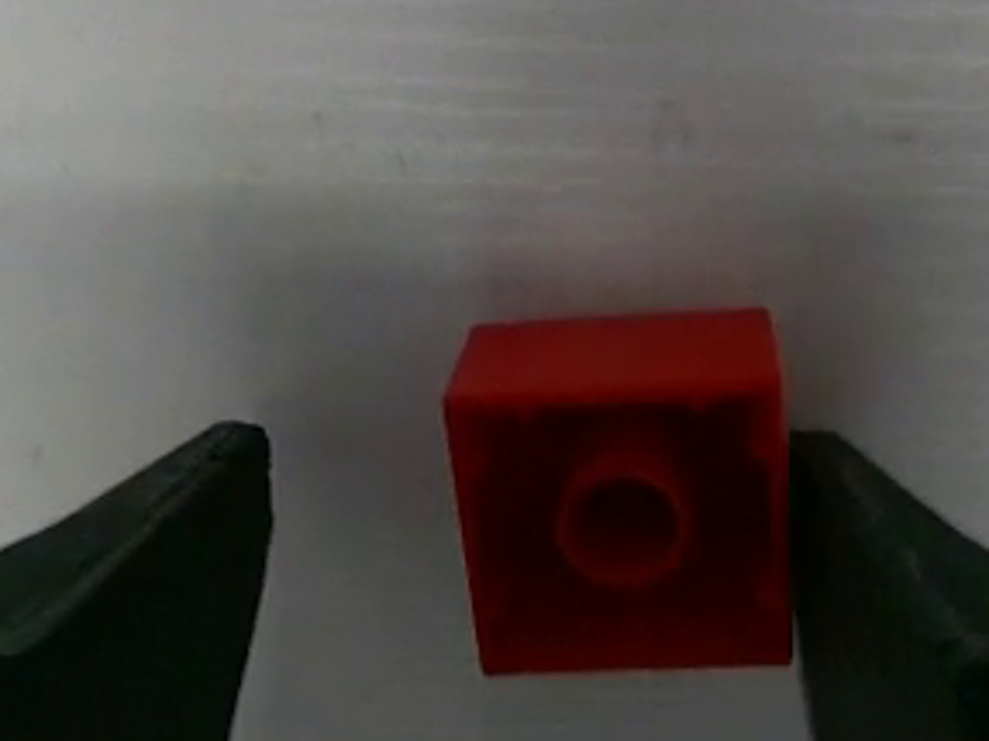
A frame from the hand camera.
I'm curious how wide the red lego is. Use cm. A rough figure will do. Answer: around 3 cm
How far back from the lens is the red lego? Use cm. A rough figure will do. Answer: around 13 cm
